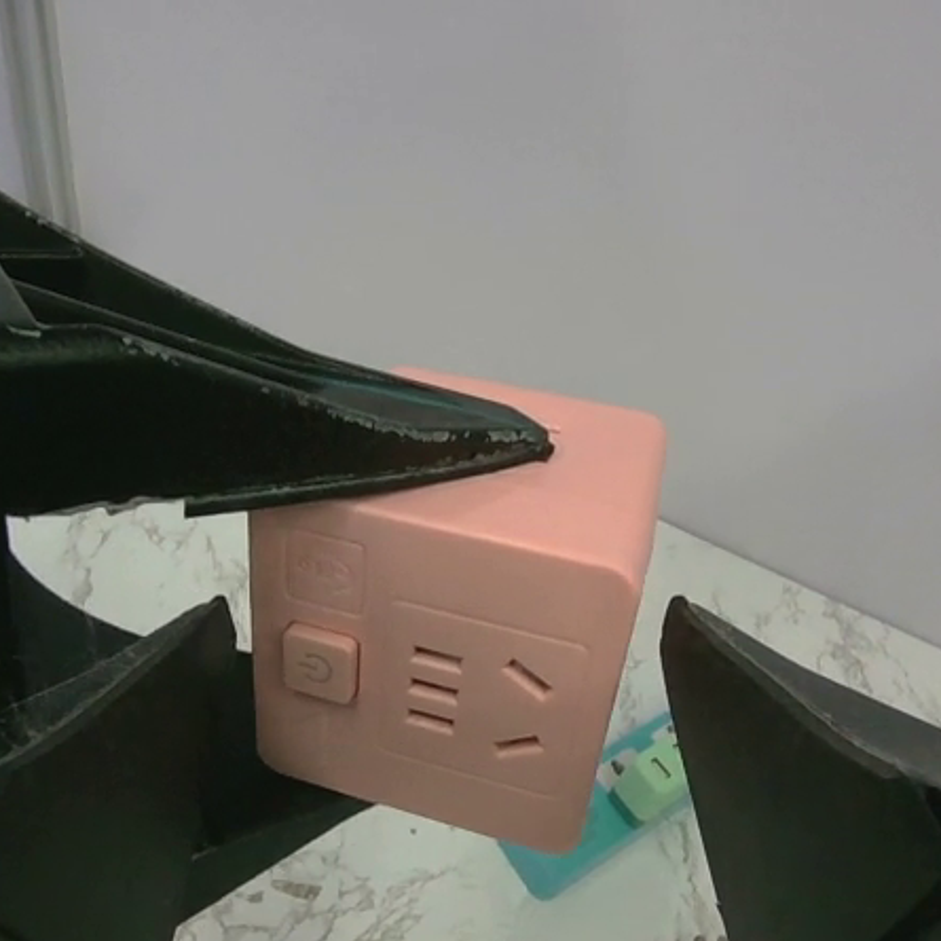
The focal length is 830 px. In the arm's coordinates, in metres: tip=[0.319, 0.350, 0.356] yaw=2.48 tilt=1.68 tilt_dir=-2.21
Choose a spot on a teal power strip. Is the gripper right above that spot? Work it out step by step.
Teal power strip: pixel (639, 783)
Where the gripper would land: (444, 624)
Error right in the picture ≈ 0.159 m
Error up in the picture ≈ 0.131 m (measured in the arm's xy plane; from this camera angle, the point appears below the landing spot)
Picture right, in the arm's axes = (cos(yaw), sin(yaw)) = (cos(2.48), sin(2.48)) = (-0.789, 0.614)
Picture up, in the arm's axes = (-sin(yaw), cos(yaw)) = (-0.614, -0.789)
Move = error right × picture right + error up × picture up = 0.159 × (-0.789, 0.614) + 0.131 × (-0.614, -0.789) = (-0.206, -0.006) m
New position = tip + move = (0.319, 0.350) + (-0.206, -0.006) = (0.113, 0.344) m
Length of the move = √((-0.206)² + (-0.006)²) = 0.206 m
Lined up (within 0.02 m)? 0.206 ≥ 0.02, so no
